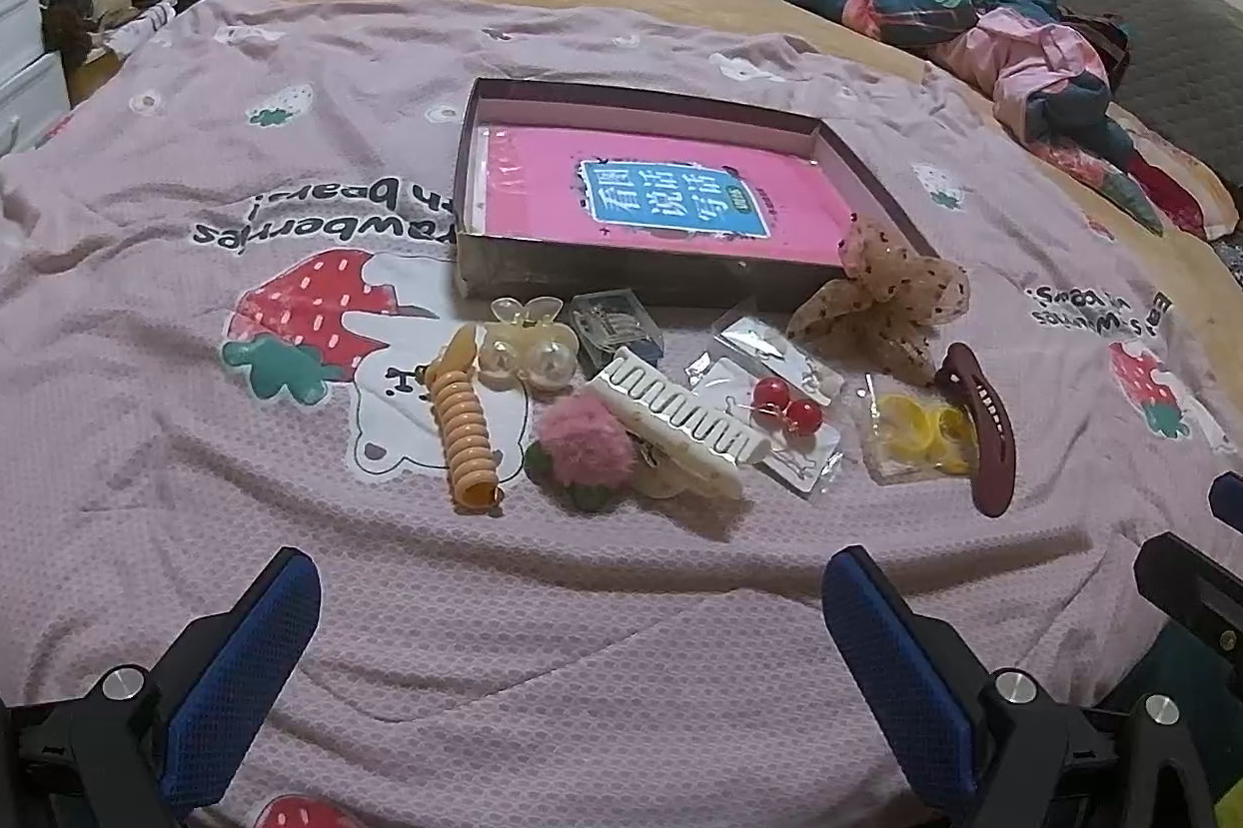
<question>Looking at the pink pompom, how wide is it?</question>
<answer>Approximately 3.1 centimeters.</answer>
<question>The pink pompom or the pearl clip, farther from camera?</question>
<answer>The pearl clip is further away.</answer>
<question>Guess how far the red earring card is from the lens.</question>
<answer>It's about 26.5 centimeters away.</answer>
